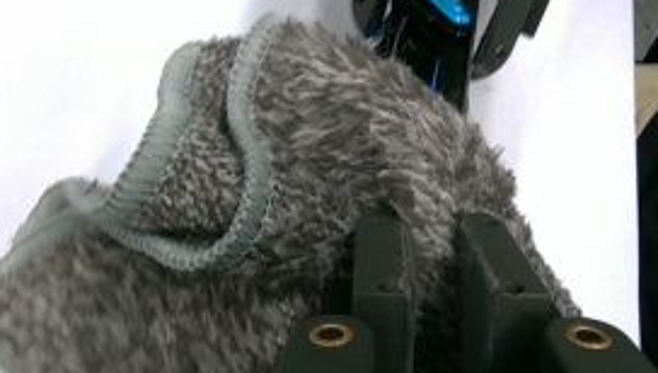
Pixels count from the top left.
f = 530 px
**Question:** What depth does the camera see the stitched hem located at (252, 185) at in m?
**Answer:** 0.090 m

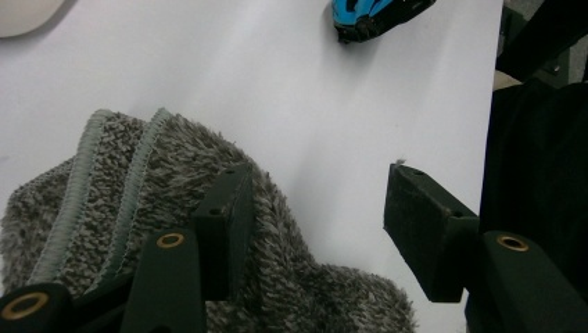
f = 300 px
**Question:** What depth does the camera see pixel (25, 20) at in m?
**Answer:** 0.168 m

